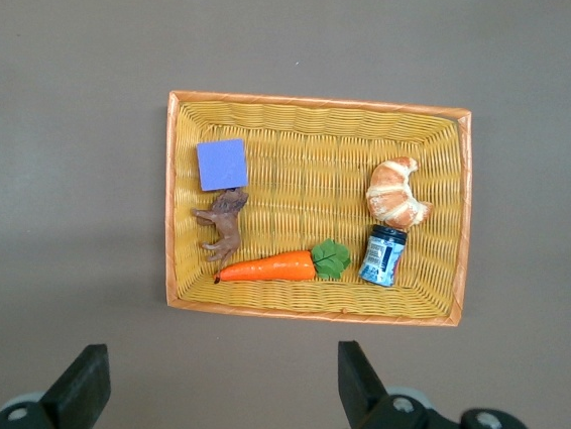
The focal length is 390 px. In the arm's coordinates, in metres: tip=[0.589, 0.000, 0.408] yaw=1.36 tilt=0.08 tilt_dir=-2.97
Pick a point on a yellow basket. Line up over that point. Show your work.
Yellow basket: pixel (314, 149)
Spot straight below the gripper: (249, 236)
Error right in the image: about 0.093 m
Error up in the image: about 0.123 m
Image right, in the arm's axes = (cos(yaw), sin(yaw)) = (cos(1.36), sin(1.36)) = (0.209, 0.978)
Image up, in the arm's axes = (-sin(yaw), cos(yaw)) = (-0.978, 0.209)
Move = error right * image right + error up * image up = 0.093 * (0.209, 0.978) + 0.123 * (-0.978, 0.209) = (-0.101, 0.117) m
Goal = tip + move = (0.589, 0.000) + (-0.101, 0.117) = (0.488, 0.117) m
Distance to move = sqrt((-0.101)^2 + 0.117^2) = 0.155 m
Lined up to begin with (within 0.02 m)? 0.155 >= 0.02, so no
